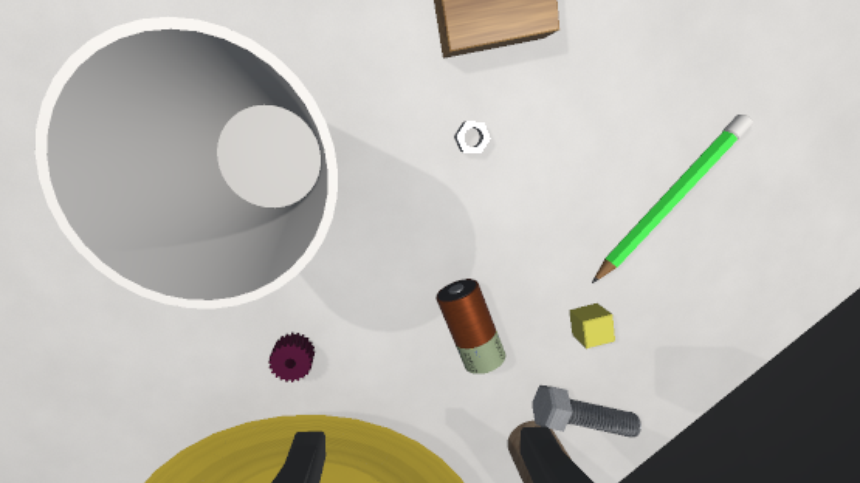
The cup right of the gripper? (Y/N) N.
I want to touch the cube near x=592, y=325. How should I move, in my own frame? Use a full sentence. The three-part move needed to put the fingertips on the cube near x=592, y=325 is 108 millimeters to the right, 2 millimeters up and 102 millimeters forward.
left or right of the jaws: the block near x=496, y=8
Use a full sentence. The block near x=496, y=8 lies to the gripper's right.
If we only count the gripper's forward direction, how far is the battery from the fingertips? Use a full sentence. Only counting the approach direction, the battery is forward of the fingertip plane by 89 millimeters.
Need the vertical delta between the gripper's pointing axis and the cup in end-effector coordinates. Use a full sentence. The up/down move of the end effector in its own frame that lines it up with the cup is 96 millimeters up.
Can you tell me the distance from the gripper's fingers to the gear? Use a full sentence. Right now, the gear is 118 millimeters from the gripper tips.
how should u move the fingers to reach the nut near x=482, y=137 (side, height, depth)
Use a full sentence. For the tool tip to get to the nut near x=482, y=137, move it 38 millimeters to the right, 110 millimeters up and 101 millimeters forward.
